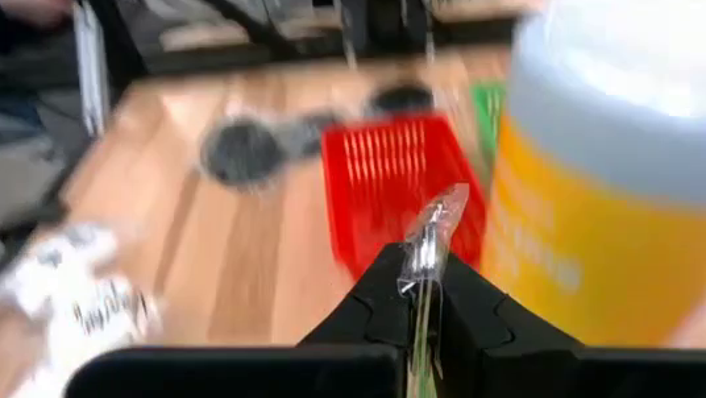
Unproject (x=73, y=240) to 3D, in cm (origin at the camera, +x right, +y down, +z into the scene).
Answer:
(-22.6, 3.3, 35.6)

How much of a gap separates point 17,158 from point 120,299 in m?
2.100

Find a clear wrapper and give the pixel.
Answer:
[430, 240]

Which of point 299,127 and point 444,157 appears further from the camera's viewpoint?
point 299,127

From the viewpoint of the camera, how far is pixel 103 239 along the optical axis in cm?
36.6

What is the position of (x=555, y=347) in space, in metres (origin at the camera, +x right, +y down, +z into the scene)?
(0.028, 0.020, 0.058)

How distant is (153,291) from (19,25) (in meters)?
1.076

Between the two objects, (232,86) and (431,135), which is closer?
(431,135)

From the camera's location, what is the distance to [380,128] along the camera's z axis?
38.8 cm

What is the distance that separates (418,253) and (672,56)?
10.6 centimetres

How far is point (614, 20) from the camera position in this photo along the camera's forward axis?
14.3cm

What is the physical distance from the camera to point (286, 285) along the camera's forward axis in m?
0.340

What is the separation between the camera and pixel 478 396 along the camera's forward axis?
0.061 metres

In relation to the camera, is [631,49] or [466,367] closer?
[466,367]

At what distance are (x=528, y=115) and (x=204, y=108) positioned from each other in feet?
1.553

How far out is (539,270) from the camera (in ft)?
0.574

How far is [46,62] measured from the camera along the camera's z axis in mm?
626

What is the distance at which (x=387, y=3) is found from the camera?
21.22 inches
